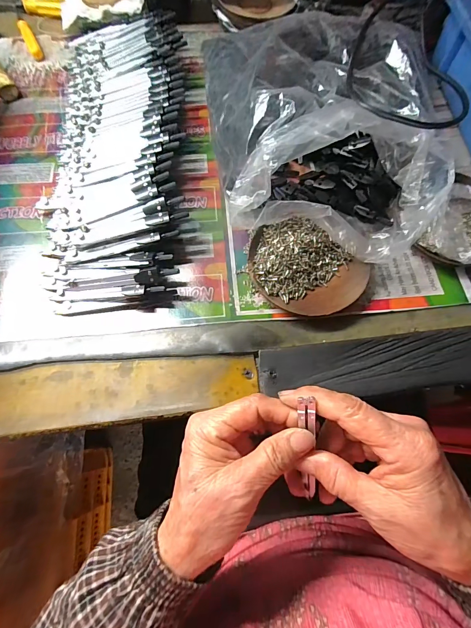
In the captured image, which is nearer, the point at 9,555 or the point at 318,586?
the point at 318,586

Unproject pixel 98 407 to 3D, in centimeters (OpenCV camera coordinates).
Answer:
(-11.7, 8.0, 26.6)

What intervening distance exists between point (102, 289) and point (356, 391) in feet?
0.815

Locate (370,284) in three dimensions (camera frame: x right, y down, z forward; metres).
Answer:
(0.136, -0.030, 0.312)

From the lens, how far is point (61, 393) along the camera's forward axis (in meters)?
0.270

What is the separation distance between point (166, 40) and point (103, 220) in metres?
0.253

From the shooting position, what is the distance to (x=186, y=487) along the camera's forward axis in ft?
0.626

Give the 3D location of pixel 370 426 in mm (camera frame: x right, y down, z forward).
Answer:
(78, 65, 180)

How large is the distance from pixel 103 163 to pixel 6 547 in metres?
0.553

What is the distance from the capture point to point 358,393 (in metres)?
0.268

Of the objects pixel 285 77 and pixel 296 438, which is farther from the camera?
pixel 285 77

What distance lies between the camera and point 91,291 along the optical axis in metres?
0.297

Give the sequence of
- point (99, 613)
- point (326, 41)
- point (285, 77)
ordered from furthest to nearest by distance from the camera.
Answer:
point (326, 41) > point (285, 77) > point (99, 613)

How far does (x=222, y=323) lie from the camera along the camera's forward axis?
293 mm

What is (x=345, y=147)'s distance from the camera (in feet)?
1.134

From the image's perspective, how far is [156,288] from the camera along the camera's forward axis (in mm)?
288

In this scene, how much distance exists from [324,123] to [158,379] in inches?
10.61

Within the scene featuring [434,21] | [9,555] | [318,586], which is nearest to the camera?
[318,586]

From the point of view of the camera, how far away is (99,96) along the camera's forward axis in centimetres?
36.7

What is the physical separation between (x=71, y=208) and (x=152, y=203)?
9.2 cm

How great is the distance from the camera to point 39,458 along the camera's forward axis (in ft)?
1.708

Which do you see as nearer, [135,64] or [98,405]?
[98,405]

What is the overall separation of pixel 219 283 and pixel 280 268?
0.062 m
